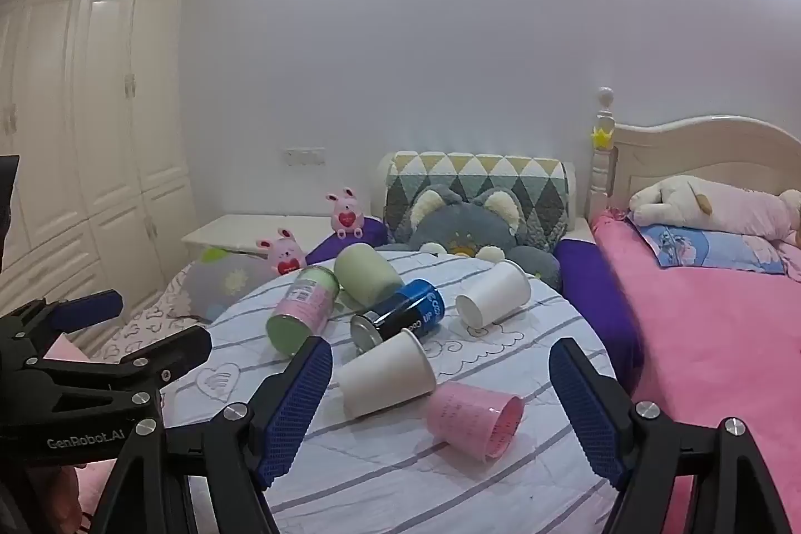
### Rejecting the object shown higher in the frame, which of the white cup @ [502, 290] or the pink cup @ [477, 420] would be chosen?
The pink cup

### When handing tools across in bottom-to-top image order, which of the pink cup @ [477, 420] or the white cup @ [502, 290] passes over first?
The pink cup

